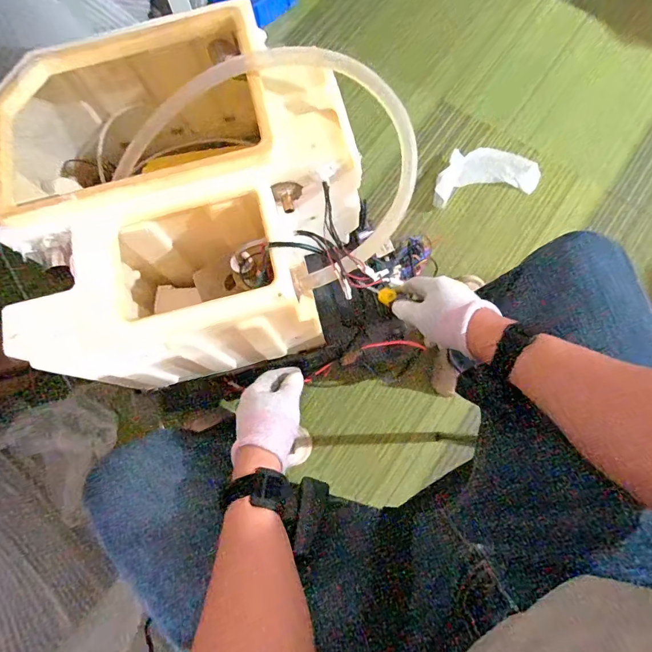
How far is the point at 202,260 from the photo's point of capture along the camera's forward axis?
0.521 meters

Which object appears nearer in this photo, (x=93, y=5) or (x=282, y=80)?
(x=282, y=80)

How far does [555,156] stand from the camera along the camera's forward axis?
3.520ft

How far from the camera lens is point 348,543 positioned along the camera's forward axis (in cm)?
38.6

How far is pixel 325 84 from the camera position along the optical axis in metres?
0.441

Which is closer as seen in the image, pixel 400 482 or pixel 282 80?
pixel 282 80

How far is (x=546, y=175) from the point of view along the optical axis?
3.447ft

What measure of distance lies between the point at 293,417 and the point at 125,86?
0.511 meters

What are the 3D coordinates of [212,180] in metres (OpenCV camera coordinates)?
(-0.117, -0.151, 0.422)

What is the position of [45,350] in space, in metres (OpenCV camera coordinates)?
(-0.274, 0.024, 0.400)

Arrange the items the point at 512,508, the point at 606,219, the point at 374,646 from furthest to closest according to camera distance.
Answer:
the point at 606,219
the point at 512,508
the point at 374,646

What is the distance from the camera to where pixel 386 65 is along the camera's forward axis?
1.248 metres

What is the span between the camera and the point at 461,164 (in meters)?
1.049

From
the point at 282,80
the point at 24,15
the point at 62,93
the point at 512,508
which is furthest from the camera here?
the point at 24,15

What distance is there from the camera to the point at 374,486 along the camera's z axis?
2.996ft

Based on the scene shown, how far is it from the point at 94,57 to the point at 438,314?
499 mm

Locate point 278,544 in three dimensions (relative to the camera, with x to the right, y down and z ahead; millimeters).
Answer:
(-40, 186, 347)

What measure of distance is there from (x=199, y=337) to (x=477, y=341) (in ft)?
0.909

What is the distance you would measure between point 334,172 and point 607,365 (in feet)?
1.045

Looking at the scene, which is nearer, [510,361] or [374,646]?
[374,646]

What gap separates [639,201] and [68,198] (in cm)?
123.7

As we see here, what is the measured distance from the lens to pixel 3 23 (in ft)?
2.875

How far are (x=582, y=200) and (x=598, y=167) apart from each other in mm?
109
